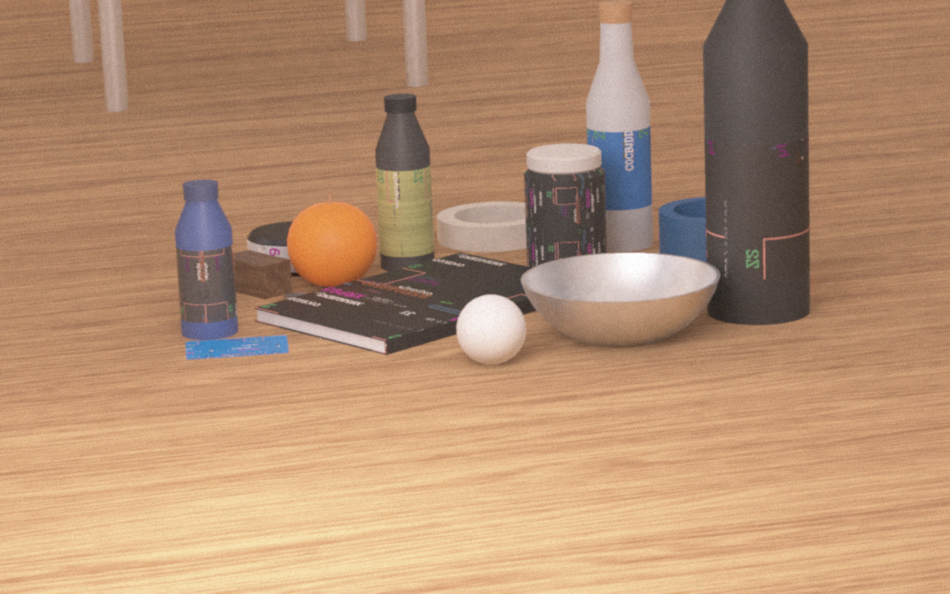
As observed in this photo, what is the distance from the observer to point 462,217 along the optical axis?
105.89 inches

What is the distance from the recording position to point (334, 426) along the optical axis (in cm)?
210.2

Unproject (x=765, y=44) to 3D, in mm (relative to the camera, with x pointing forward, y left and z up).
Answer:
(2274, -240, 208)

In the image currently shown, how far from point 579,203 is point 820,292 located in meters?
0.23

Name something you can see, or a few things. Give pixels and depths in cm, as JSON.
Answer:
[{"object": "ball", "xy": [491, 330], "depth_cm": 221.6}]

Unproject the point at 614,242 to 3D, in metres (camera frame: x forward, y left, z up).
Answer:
(2.598, -0.131, 0.051)

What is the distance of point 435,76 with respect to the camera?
11.603 feet

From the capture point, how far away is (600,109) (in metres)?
2.57

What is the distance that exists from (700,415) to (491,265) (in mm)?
467

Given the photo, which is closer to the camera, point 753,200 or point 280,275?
point 753,200

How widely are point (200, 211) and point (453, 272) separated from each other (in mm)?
272

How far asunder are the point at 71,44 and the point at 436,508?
2.12 metres

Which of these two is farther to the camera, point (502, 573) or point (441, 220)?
point (441, 220)

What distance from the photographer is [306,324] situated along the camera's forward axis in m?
2.36

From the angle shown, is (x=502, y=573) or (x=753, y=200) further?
(x=753, y=200)

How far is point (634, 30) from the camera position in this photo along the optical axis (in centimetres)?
383.0

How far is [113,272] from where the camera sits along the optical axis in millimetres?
2597

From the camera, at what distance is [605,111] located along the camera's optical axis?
8.426ft
